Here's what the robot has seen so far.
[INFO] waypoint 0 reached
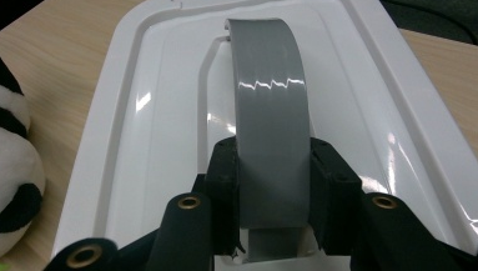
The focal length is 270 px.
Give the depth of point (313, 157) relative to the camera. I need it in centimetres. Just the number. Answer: 8.8
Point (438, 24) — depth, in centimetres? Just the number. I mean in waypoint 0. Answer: 121.1
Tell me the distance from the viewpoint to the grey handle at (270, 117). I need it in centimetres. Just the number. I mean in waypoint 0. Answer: 9.1
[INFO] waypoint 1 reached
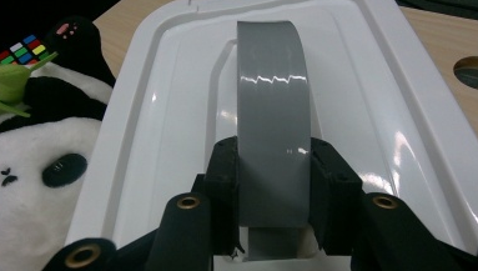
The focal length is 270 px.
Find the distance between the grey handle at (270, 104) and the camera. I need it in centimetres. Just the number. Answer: 9.4
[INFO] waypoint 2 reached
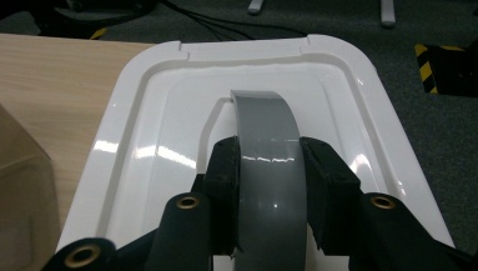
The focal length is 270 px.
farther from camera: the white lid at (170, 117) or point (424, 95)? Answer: point (424, 95)
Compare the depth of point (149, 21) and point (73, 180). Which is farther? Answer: point (149, 21)
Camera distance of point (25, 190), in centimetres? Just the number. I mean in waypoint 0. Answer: 21.5
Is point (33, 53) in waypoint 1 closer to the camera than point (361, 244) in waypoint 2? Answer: nope
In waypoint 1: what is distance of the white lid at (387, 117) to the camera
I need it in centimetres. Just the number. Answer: 16.0
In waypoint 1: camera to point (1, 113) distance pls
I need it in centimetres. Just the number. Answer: 22.4
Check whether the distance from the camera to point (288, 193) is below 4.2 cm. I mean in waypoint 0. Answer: nope
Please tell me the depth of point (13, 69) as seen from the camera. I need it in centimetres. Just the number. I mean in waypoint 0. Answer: 39.9
